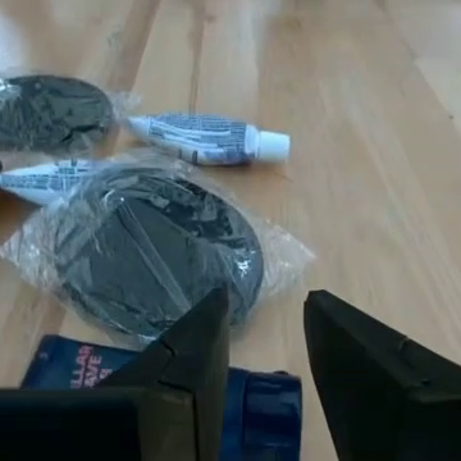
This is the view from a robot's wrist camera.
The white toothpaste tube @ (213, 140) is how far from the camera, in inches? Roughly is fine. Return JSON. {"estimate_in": 9}
